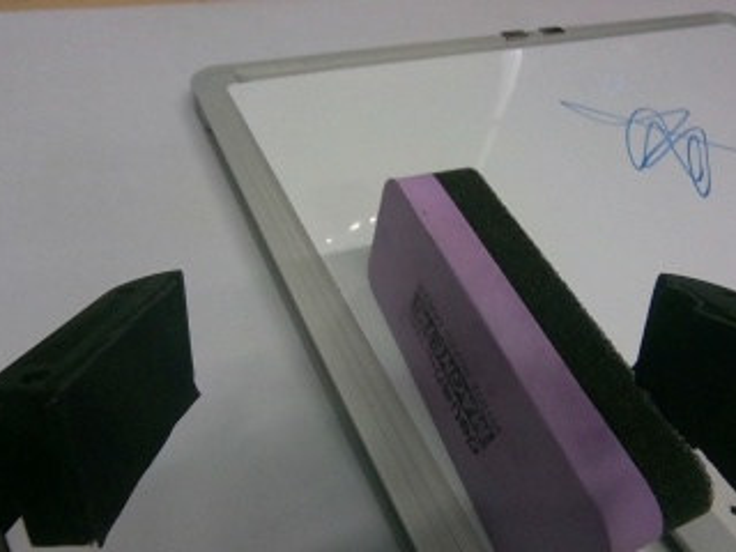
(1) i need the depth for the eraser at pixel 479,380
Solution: about 12.6 cm
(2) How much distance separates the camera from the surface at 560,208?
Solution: about 22.9 cm
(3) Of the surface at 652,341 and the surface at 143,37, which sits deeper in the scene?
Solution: the surface at 143,37
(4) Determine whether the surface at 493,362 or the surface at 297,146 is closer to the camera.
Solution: the surface at 493,362
